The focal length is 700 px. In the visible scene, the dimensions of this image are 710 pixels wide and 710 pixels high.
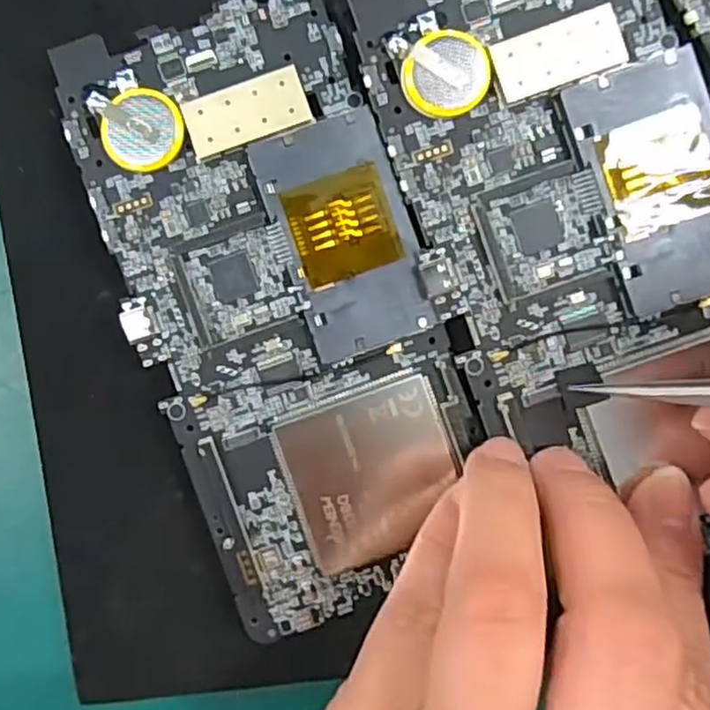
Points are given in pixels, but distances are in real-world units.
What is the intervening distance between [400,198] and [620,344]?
64mm

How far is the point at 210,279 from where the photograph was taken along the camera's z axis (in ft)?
0.56

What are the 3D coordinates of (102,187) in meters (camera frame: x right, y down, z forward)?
(-0.063, -0.042, 0.165)

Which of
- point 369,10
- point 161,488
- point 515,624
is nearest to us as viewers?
point 515,624

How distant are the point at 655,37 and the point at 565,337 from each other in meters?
0.07

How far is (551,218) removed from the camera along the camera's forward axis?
0.17 metres

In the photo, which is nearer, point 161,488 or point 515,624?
point 515,624

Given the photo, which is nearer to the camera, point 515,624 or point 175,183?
point 515,624

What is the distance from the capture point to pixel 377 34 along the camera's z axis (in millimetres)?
165

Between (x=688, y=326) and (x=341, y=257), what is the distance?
3.36 inches

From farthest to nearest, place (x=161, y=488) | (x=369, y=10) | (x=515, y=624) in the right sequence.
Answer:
(x=161, y=488) → (x=369, y=10) → (x=515, y=624)

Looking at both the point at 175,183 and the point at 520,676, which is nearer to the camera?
the point at 520,676

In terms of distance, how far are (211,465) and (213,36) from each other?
107mm

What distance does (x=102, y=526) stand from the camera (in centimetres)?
19.0

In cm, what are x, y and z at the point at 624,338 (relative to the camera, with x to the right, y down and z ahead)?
(6.5, -0.5, 18.1)

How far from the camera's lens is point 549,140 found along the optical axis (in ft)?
0.56

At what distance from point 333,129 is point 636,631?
4.77 inches

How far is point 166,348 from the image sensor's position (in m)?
0.17

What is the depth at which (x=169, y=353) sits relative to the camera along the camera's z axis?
0.565ft

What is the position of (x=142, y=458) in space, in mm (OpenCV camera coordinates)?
(-58, 28, 188)

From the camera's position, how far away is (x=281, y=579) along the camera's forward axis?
18.2cm

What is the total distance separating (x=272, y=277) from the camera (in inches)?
6.85

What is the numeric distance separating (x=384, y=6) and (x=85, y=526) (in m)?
0.16
